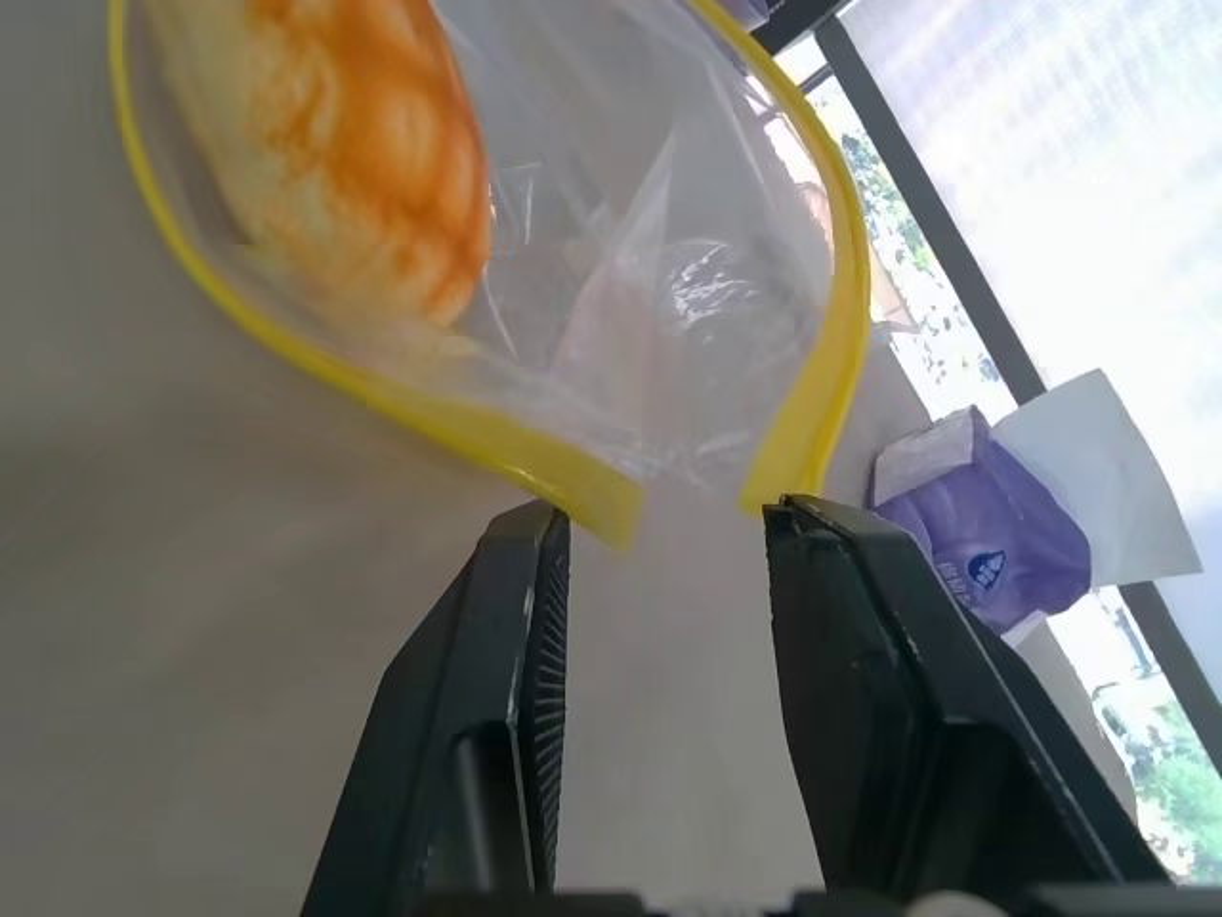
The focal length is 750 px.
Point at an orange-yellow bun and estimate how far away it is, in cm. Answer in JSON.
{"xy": [335, 132], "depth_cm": 12.2}
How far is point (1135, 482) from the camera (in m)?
0.377
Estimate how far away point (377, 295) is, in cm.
14.1
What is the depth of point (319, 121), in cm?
12.1
